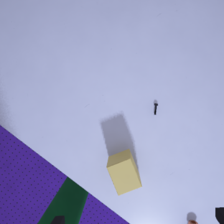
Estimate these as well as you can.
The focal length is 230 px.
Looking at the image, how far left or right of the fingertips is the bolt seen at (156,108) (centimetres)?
right: 5.6 centimetres
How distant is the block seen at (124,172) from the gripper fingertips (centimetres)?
around 23.5 centimetres
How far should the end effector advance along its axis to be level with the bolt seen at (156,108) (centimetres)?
around 28.5 centimetres
